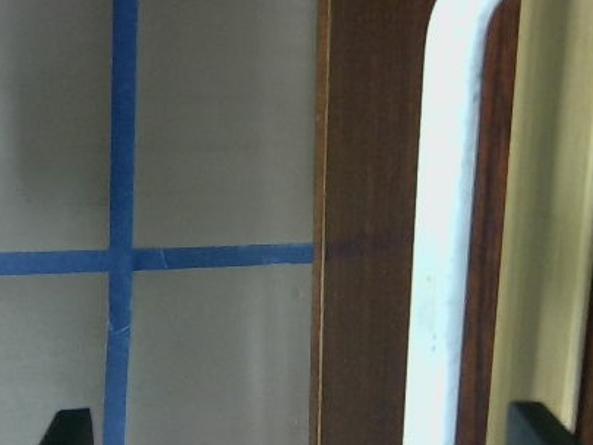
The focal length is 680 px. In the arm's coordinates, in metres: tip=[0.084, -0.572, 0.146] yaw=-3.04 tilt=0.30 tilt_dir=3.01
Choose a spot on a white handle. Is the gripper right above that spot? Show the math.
White handle: at (464, 6)
Going straight down, the gripper lands at: (175, 251)
Gap right in the picture ~ 0.034 m
Gap up in the picture ~ 0.094 m
Picture right, in the arm's axes = (cos(yaw), sin(yaw)) = (cos(-3.04), sin(-3.04)) = (-0.995, -0.101)
Picture up, in the arm's axes = (-sin(yaw), cos(yaw)) = (0.101, -0.995)
Move = gap right * picture right + gap up * picture up = 0.034 * (-0.995, -0.101) + 0.094 * (0.101, -0.995) = (-0.024, -0.097) m
Goal = tip + move = (0.084, -0.572) + (-0.024, -0.097) = (0.060, -0.669) m
Length of the move = sqrt((-0.024)**2 + (-0.097)**2) = 0.100 m
Lined up (within 0.02 m)? 0.100 >= 0.02, so no
